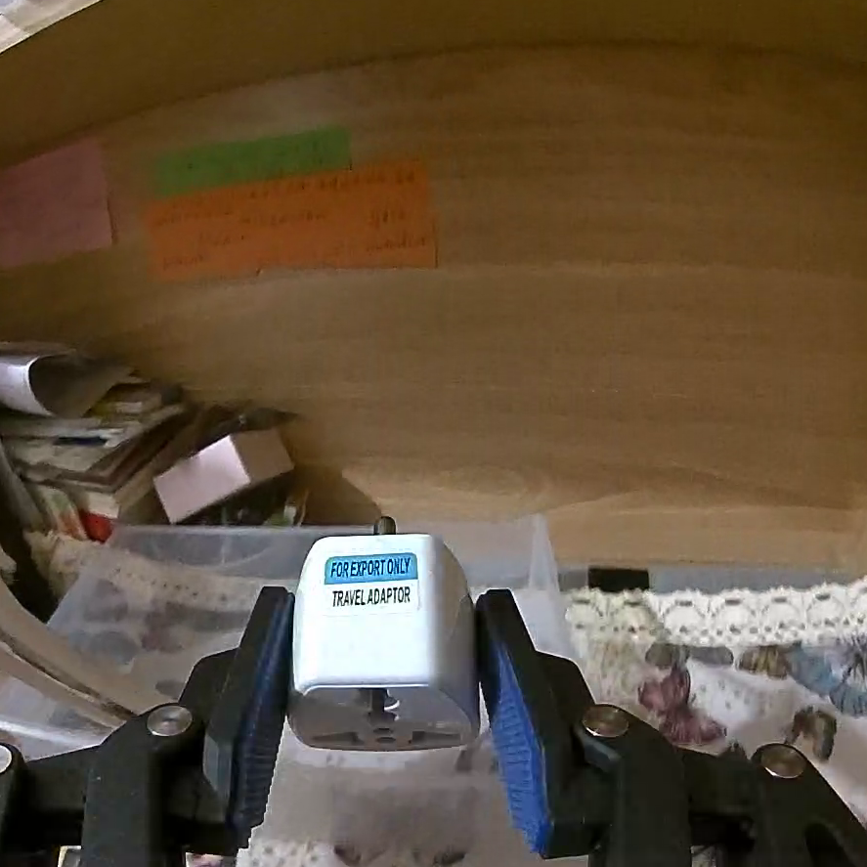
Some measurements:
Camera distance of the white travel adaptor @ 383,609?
Seen from the camera, the white travel adaptor @ 383,609 lies at a depth of 3.7 inches.
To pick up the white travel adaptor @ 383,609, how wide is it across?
A gripper closing on the white travel adaptor @ 383,609 needs an opening of about 1.2 inches.
